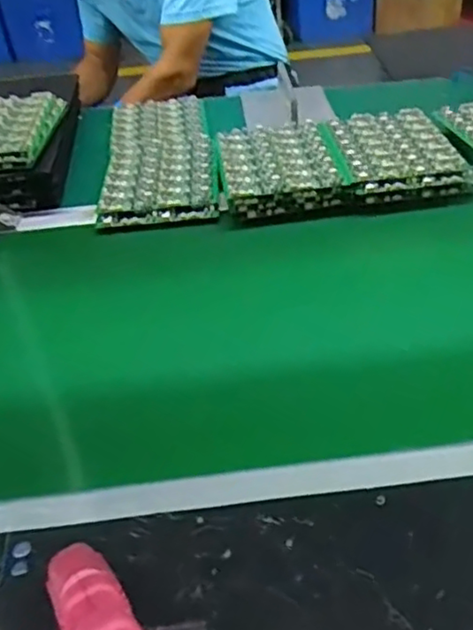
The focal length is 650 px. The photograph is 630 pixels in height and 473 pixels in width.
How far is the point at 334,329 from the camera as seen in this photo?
1.074 meters

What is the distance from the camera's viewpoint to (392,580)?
1.469ft

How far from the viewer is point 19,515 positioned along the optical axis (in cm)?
51.5

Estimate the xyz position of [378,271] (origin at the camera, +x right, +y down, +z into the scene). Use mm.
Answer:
(235, -72, 1067)

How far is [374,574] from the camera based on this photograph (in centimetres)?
45.0

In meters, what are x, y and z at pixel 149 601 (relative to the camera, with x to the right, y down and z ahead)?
(-0.057, 0.190, 0.444)

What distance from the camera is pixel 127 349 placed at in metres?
0.936

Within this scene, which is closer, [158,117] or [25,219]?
[25,219]

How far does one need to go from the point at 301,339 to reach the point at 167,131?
0.390 metres

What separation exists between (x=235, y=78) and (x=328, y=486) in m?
1.048

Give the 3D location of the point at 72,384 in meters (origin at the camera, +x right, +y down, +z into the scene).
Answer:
(-0.233, 0.099, 0.953)

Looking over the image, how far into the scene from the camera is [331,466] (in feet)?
1.719

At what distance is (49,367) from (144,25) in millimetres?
763

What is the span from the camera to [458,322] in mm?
1106

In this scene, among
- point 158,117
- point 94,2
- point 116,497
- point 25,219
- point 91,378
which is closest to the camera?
point 116,497

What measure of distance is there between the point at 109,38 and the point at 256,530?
1.301 meters

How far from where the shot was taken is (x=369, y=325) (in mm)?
1088

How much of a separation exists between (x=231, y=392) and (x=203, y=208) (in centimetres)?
33.0

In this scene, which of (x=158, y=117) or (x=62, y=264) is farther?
(x=158, y=117)

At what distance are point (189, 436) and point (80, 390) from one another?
0.174m

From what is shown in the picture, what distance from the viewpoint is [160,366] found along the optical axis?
0.961 meters

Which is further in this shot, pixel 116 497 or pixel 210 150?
pixel 210 150

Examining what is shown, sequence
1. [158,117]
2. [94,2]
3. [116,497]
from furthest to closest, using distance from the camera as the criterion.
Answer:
1. [94,2]
2. [158,117]
3. [116,497]
